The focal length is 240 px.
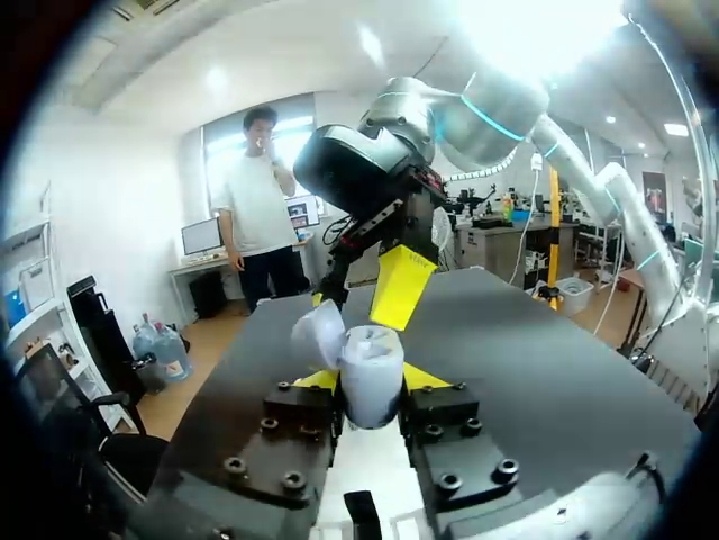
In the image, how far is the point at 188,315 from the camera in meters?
2.201

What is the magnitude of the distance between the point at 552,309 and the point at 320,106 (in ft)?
9.870

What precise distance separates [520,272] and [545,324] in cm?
142.5

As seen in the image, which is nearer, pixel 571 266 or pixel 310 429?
pixel 310 429

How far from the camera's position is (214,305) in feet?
8.251

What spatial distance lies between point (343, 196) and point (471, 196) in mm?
1821

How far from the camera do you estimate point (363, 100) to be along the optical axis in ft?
7.513

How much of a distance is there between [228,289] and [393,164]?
3177mm

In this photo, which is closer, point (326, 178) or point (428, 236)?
point (428, 236)

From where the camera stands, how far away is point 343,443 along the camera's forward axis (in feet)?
0.653

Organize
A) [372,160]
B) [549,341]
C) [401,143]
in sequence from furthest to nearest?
[549,341] → [401,143] → [372,160]

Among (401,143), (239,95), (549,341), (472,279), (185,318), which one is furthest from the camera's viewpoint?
(185,318)

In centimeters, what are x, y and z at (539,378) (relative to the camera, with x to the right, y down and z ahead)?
(22.4, 13.6, 23.1)

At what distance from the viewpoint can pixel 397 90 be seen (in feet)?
0.772

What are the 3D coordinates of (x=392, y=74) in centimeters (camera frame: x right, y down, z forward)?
(26.3, -232.9, 201.1)

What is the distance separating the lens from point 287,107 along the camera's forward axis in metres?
2.258

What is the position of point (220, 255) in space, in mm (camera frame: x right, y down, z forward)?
(-1528, -198, 2074)

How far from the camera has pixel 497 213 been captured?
91.50 inches

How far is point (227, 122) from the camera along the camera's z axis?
85.66 inches

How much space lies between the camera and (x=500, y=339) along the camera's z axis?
336 millimetres

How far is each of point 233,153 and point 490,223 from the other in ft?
9.766

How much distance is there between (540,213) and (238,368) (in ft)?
11.012

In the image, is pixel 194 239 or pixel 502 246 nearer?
pixel 502 246
